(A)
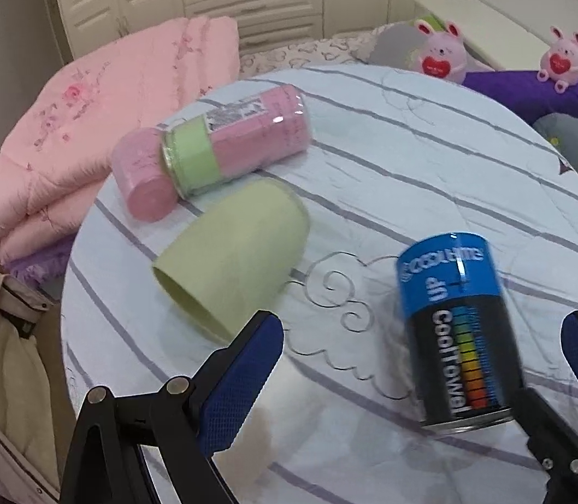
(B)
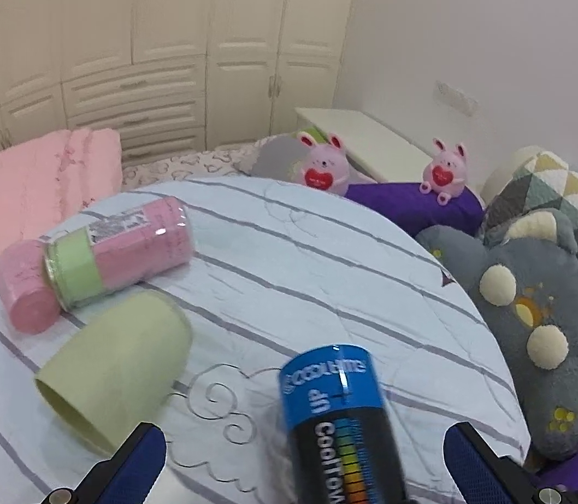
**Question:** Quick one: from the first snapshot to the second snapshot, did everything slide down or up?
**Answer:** down

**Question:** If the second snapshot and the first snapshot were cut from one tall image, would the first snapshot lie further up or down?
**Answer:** down

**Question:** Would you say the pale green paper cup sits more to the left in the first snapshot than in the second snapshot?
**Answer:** no

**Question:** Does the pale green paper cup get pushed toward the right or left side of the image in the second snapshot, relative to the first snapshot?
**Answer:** left

